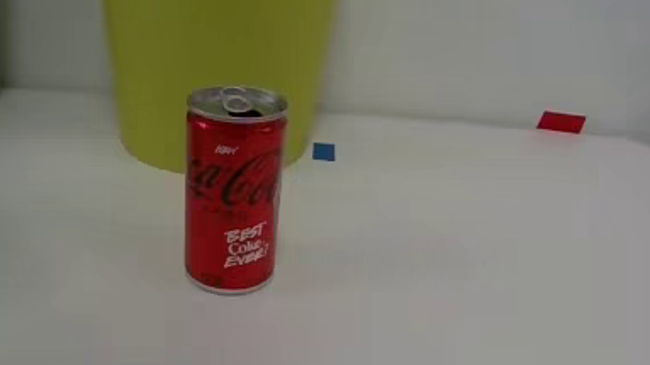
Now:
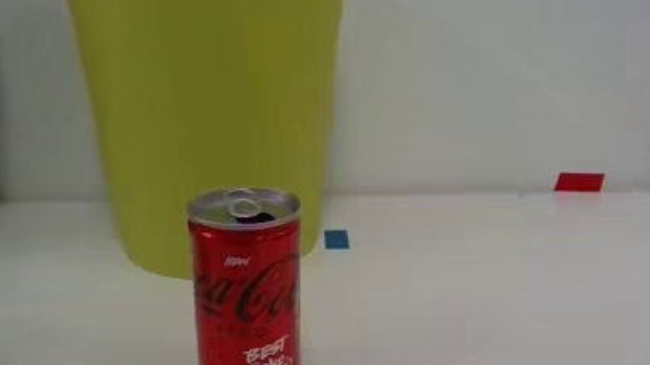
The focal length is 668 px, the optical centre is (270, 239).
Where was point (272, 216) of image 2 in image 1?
[260, 113]
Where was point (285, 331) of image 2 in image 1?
[264, 218]
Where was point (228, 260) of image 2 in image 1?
[218, 148]
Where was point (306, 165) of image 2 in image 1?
[301, 77]
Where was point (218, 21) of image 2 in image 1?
out of view
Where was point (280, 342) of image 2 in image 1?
[259, 227]
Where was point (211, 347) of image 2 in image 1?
[197, 226]
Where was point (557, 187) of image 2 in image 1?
[541, 125]
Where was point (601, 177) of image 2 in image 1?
[582, 120]
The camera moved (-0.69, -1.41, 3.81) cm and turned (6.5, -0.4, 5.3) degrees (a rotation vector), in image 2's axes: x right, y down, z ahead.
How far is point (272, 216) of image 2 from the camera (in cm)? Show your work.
Same point in image 1: (260, 113)
Lens distortion: small
With the camera's turn undone = (260, 113) rotated by (-6.5, 0.4, -5.3) degrees = (257, 191)
Disparity in y = 191 - 216 = -25 px
Pixels from centre = 191 - 239 = -48 px
Depth = (focal length · move down - pixels from centre · move ahead) / disparity = (668 · (-1.41) - (-48) · 3.81) / (-25) = (-941.88 - (-182.88)) / (-25) = -759 / (-25) = 30.4 cm
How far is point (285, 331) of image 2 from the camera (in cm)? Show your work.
Same point in image 1: (264, 218)
Lens distortion: small
With the camera's turn undone = (264, 218) rotated by (-6.5, 0.4, -5.3) degrees = (270, 294)
Disparity in y = 294 - 331 = -37 px
Pixels from centre = 294 - 239 = 55 px
Depth = (focal length · move down - pixels from centre · move ahead) / disparity = (668 · (-1.41) - 55 · 3.81) / (-37) = (-941.88 - 209.55) / (-37) = -1151.43 / (-37) = 31.1 cm
